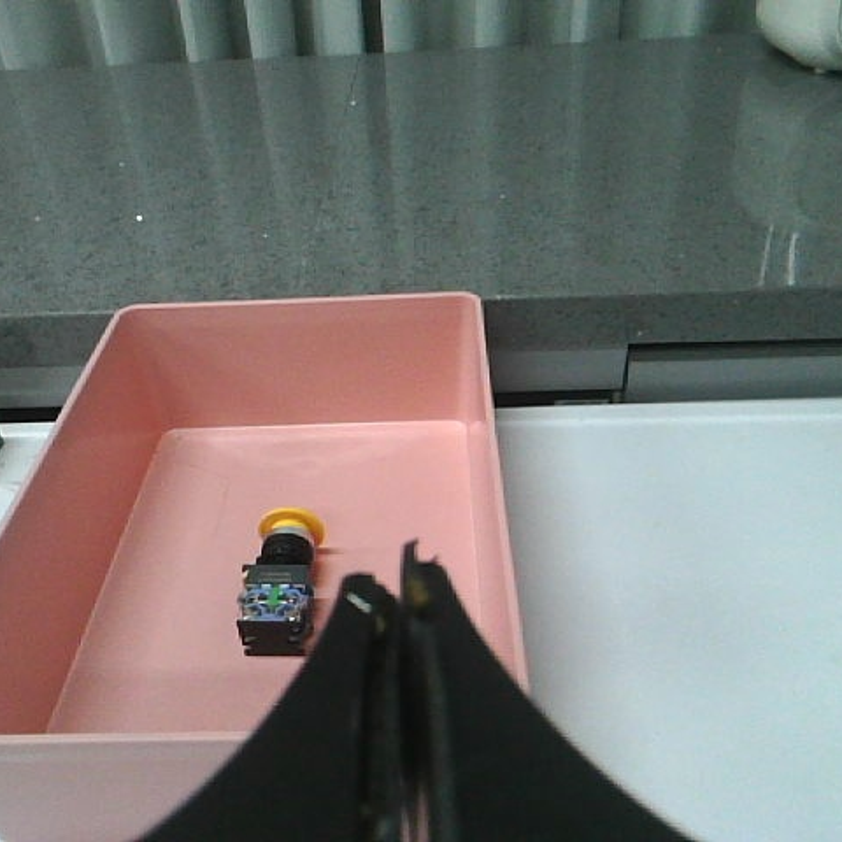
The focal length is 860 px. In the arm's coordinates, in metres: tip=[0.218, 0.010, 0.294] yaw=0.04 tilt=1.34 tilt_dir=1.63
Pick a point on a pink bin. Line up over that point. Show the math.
Pink bin: at (88, 685)
Spot straight below the gripper: below the image
Offset right in the image ≈ -0.182 m
Offset up in the image ≈ 0.214 m
Image right, in the arm's axes = (cos(yaw), sin(yaw)) = (cos(0.04), sin(0.04)) = (0.999, 0.040)
Image up, in the arm's axes = (-sin(yaw), cos(yaw)) = (-0.040, 0.999)
Move = offset right × image right + offset up × image up = -0.182 × (0.999, 0.040) + 0.214 × (-0.040, 0.999) = (-0.190, 0.207) m
Goal = tip + move = (0.218, 0.010) + (-0.190, 0.207) = (0.028, 0.217) m
Length of the move = √((-0.190)² + 0.207²) = 0.281 m
Already lined up (within 0.02 m)? 0.281 ≥ 0.02, so no
